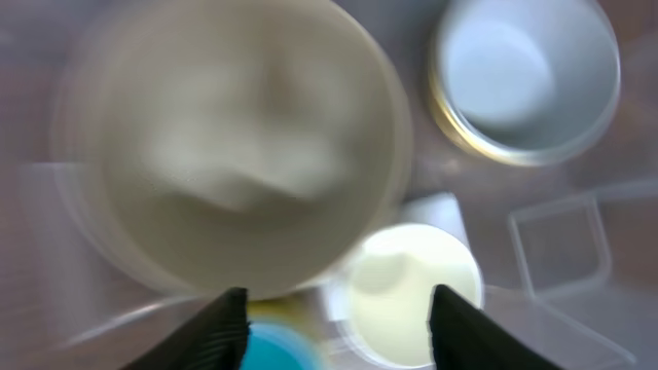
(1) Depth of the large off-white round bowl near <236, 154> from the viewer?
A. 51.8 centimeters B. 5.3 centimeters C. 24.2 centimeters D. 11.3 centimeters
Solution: C
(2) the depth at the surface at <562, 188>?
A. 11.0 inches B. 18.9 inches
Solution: A
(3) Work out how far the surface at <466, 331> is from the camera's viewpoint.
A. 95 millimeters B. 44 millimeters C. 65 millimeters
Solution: C
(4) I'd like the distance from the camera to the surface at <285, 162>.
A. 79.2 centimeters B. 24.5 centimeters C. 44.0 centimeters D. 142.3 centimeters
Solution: B
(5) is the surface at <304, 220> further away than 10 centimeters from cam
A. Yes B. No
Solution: A
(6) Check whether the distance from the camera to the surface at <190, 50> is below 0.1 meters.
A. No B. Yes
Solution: A
